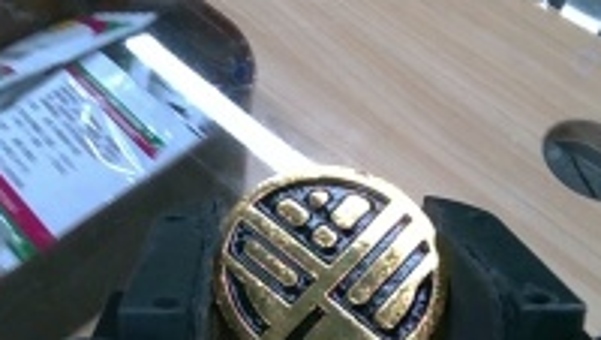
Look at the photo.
> If you measured from the camera, how much farther would pixel (259, 163) be than the tea bags near (34, 148)? Use a full sentence.
In this image, pixel (259, 163) is behind the tea bags near (34, 148) by roughly 7.3 cm.
> I want to know how far pixel (470, 13) is from the camera. Use a full sentence.
Measured from the camera, pixel (470, 13) is 38.4 cm away.
> How far into the scene is pixel (416, 1), counting from the camera? Use a full sentence.
From the lens, pixel (416, 1) is about 38.5 cm away.
